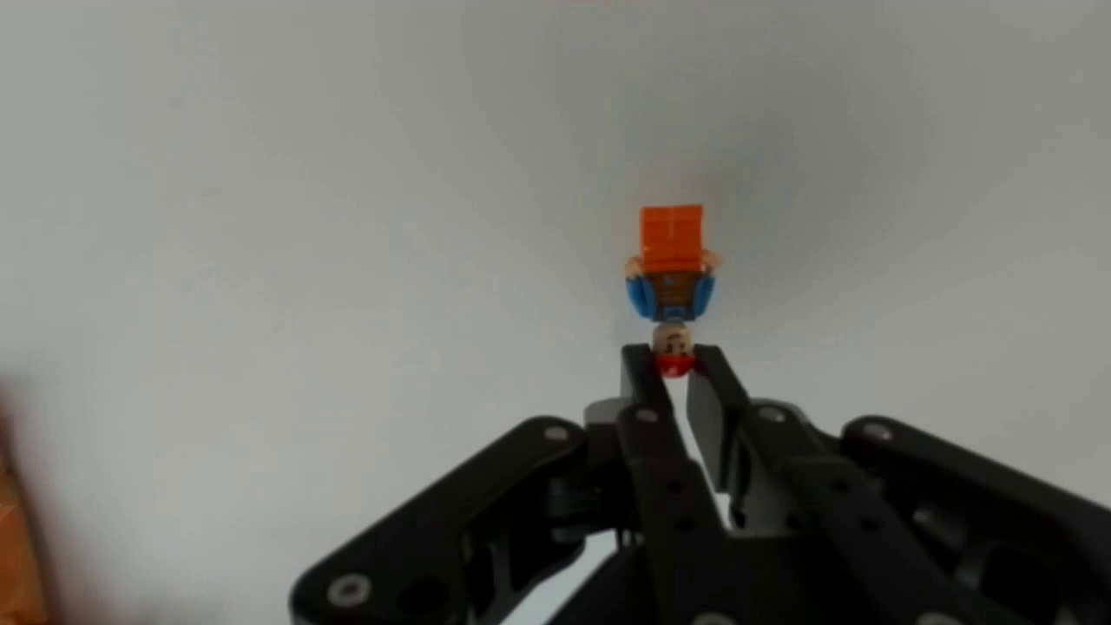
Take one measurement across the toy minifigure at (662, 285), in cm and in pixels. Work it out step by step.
Physical size ≈ 2.2 cm
Opposite edges: (626, 276), (709, 297)
Size in pixels = √((709 − 626)² + (297 − 276)²) = 86 px
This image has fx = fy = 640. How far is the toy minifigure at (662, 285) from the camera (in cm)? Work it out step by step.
Depth = focal length × physical size ÷ size in pixels = 640 × 2.2 ÷ 86 = 16.4 cm
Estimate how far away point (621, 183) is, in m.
0.181
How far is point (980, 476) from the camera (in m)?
0.108
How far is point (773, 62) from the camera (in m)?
0.173
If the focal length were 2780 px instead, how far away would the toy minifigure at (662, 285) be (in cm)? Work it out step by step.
Depth = focal length × physical size ÷ size in pixels = 2780 × 2.2 ÷ 86 = 71.1 cm
